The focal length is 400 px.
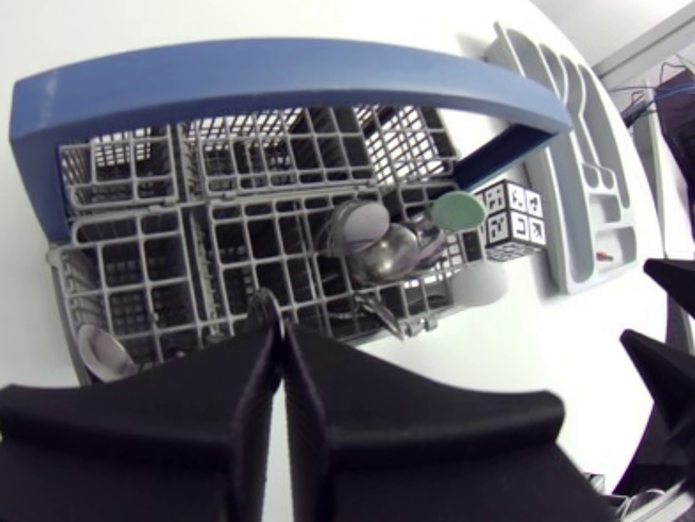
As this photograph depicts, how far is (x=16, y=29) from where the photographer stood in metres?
0.218

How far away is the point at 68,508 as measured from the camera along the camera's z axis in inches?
1.09

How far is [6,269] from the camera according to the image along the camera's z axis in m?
0.201

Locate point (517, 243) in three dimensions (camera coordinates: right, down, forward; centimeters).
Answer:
(15.9, -1.4, 35.0)

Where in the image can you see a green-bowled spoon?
[455,206]

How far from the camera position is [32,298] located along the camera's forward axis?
0.209m

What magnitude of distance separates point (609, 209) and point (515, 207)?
32.1 cm

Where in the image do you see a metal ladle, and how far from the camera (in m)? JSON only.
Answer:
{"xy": [382, 248], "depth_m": 0.189}

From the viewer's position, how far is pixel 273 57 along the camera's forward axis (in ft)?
0.261

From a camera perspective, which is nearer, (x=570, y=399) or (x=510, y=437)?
(x=510, y=437)

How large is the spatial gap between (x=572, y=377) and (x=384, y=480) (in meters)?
0.519

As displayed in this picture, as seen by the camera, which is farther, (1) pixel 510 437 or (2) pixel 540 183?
(2) pixel 540 183

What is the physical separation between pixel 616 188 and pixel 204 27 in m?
0.608

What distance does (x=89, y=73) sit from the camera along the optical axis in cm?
6.5

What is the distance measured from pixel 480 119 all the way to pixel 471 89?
0.388 meters

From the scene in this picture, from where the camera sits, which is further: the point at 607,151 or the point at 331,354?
the point at 607,151

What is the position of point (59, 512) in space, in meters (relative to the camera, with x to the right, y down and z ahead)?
(-0.027, 0.027, 0.027)

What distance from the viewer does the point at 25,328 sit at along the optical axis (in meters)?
0.203

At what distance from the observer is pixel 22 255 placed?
0.685 feet

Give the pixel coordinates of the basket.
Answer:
[128,275]
